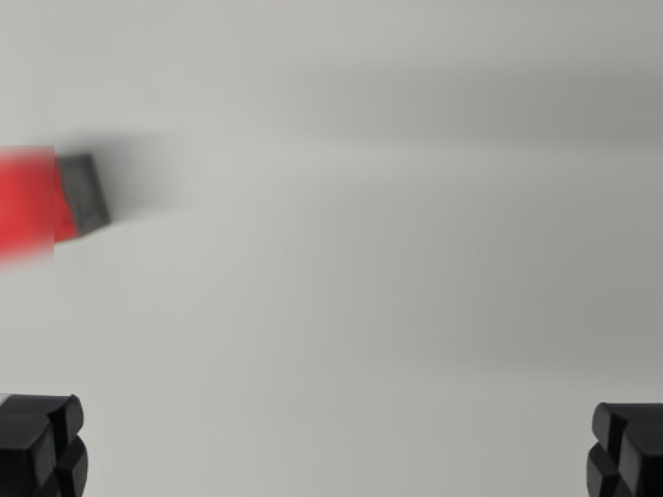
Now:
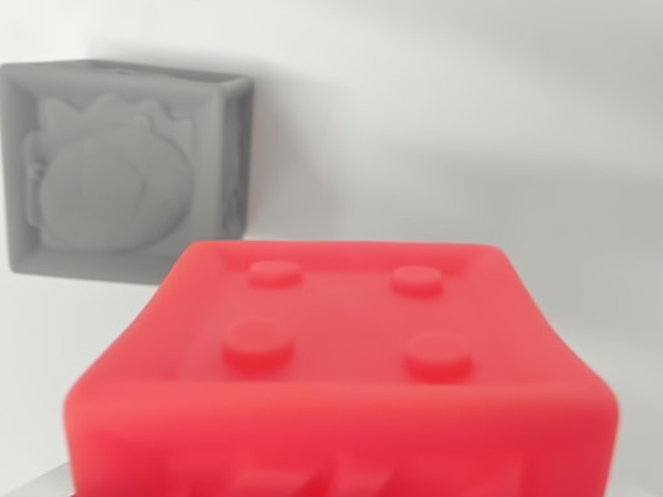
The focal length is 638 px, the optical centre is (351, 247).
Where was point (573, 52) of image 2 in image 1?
[224, 99]
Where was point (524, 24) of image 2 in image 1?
[198, 94]
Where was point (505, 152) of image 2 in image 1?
[213, 151]
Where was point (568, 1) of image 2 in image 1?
[212, 79]
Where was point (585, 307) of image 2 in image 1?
[280, 212]
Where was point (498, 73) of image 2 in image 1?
[195, 118]
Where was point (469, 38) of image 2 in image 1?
[177, 107]
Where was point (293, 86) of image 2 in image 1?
[110, 151]
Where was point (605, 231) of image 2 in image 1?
[273, 174]
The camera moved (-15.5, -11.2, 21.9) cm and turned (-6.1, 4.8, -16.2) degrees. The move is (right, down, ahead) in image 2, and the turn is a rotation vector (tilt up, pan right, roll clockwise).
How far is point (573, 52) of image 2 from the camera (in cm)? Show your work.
In image 1: (224, 99)
Lens distortion: small
Corrected for the turn = (224, 99) rotated by (6.1, -4.8, 16.2) degrees = (222, -17)
Disparity in x = 222 - 573 = -351 px
Pixels from centre = 222 - 351 = -129 px
Depth = (focal length * move right - pixels from centre * move ahead) / disparity = (638 * (-15.5) - (-129) * 21.9) / (-351) = (-9889 - (-2825.1)) / (-351) = -7063.9 / (-351) = 20.1 cm
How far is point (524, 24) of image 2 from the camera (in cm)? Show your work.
In image 1: (198, 94)
Lens distortion: small
Corrected for the turn = (198, 94) rotated by (6.1, -4.8, 16.2) degrees = (196, -30)
Disparity in x = 196 - 524 = -328 px
Pixels from centre = 196 - 351 = -155 px
Depth = (focal length * move right - pixels from centre * move ahead) / disparity = (638 * (-15.5) - (-155) * 21.9) / (-328) = (-9889 - (-3394.5)) / (-328) = -6494.5 / (-328) = 19.8 cm
